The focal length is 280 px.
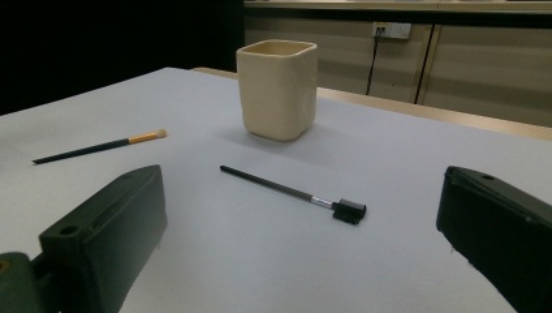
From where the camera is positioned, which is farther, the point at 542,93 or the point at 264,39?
the point at 264,39

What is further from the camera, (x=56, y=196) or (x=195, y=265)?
(x=56, y=196)

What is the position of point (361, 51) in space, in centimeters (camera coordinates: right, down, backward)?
(44.1, -53.5, -144.9)

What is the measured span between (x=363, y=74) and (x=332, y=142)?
1.270 meters

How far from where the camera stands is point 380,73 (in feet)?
4.775

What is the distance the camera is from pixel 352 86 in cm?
156.1

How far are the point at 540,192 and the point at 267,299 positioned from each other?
276 mm

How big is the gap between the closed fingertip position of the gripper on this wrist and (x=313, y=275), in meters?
0.122

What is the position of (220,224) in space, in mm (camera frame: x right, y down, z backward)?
(-48, 61, -249)

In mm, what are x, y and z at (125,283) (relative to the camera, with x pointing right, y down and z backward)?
(-37, 31, -68)

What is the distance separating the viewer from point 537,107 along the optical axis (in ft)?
3.898

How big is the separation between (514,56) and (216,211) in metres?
1.447

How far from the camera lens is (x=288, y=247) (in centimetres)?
22.5

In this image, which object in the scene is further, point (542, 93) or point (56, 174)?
point (542, 93)

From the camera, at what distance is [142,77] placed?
0.646m

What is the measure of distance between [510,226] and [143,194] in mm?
86

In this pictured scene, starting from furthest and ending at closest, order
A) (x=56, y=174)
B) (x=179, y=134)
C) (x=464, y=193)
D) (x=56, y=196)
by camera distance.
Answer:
(x=179, y=134), (x=56, y=174), (x=56, y=196), (x=464, y=193)

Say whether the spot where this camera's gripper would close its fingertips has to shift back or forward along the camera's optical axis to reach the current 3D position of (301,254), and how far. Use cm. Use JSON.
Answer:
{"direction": "forward", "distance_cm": 10.6}

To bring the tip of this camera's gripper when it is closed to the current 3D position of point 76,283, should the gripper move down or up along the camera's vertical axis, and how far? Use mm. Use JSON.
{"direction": "down", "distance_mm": 19}

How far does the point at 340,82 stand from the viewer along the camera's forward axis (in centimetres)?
158.8

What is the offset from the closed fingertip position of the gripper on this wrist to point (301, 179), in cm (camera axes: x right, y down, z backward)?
(1.9, 1.8, -18.8)

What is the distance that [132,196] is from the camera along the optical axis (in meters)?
0.071

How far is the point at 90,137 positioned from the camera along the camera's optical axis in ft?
1.313

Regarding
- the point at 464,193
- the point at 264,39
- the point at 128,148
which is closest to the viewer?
the point at 464,193

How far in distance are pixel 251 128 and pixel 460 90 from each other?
1327 mm

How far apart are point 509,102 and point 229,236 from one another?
1.487 metres

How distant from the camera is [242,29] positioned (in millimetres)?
1412
